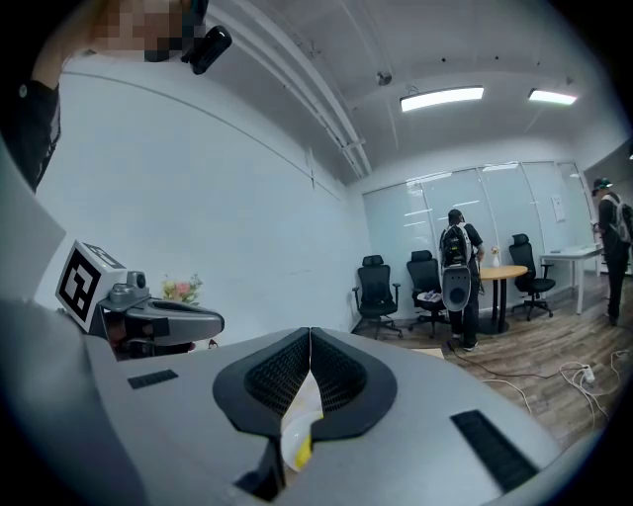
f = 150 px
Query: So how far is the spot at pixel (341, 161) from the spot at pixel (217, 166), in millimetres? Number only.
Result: 2797
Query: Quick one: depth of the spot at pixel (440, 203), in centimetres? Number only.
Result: 193.1
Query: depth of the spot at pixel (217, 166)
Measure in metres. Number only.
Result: 0.725
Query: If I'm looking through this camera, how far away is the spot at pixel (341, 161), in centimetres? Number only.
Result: 281.3
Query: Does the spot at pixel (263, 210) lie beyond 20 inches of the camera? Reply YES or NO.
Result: YES
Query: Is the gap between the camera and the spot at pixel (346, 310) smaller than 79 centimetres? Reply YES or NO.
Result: NO
